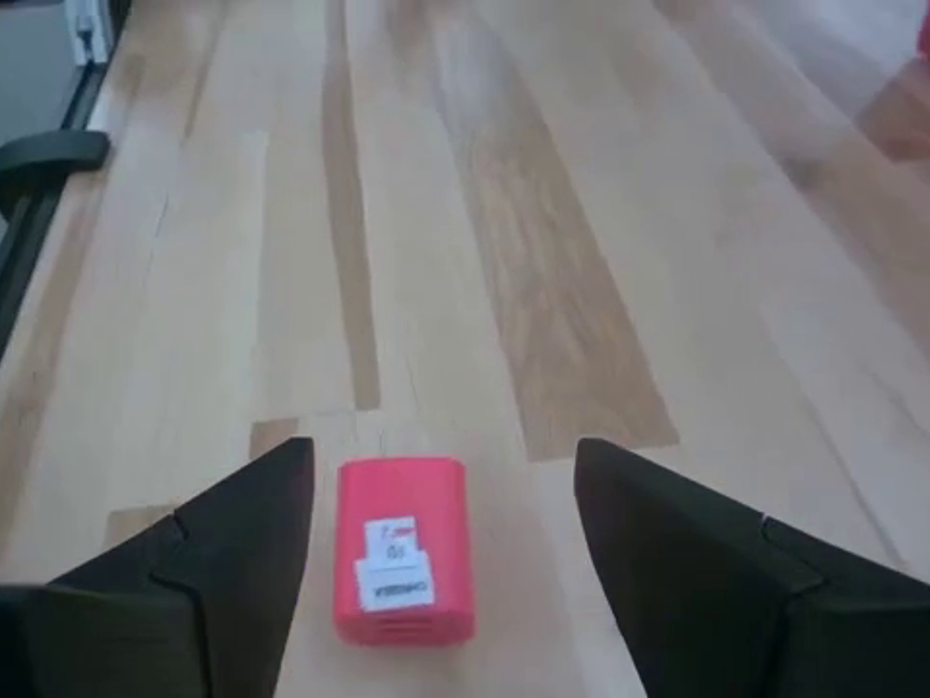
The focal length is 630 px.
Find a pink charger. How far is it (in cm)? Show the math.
Location: (405, 598)
Edges: (336, 551), (469, 551)
Span in the image = 469 - 336 = 133 px
Physical span ~ 3.1 cm
Depth = focal length * physical span / span in the image = 630 * 3.1 / 133 = 14.7 cm
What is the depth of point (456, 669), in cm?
15.9
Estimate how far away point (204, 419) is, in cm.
21.2
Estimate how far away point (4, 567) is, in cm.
18.5
